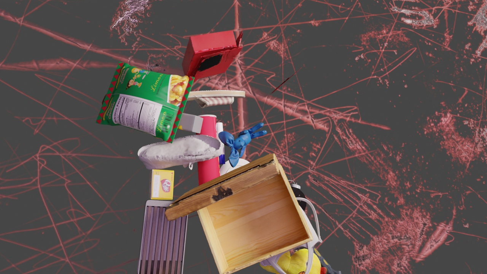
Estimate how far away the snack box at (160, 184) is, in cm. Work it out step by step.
Edge pixels: (162, 169), (162, 199)
Actual size ≈ 8.7 cm
Size in the image = 199 - 169 = 30 px
Focal length ≈ 350 px
Distance = focal length × actual size / size in the image = 350 × 8.7 / 30 = 101.5 cm
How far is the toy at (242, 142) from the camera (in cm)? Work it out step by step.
Edge pixels: (221, 141), (263, 123)
Actual size ≈ 14.7 cm
Size in the image = √((263 - 221)² + (141 - 123)²) = 46 px
Distance = focal length × actual size / size in the image = 350 × 14.7 / 46 = 111.8 cm
